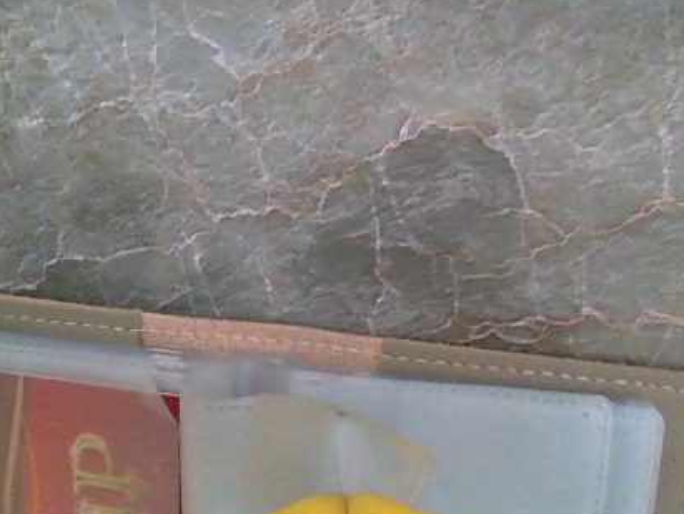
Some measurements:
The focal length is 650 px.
Judging by eye, pixel (79, 233) is 12 centimetres from the camera.
Judging by eye, pixel (430, 433) is 11 centimetres from the camera.
Taking depth into account, pixel (565, 102) and pixel (553, 263) are 3 centimetres apart.
Going straight from pixel (270, 250) to pixel (62, 72) covers 5 centimetres.
In the real scene, pixel (79, 233) and pixel (430, 433) are separated by 7 centimetres, point to point.
Pixel (270, 250) has a depth from the camera of 12 centimetres.
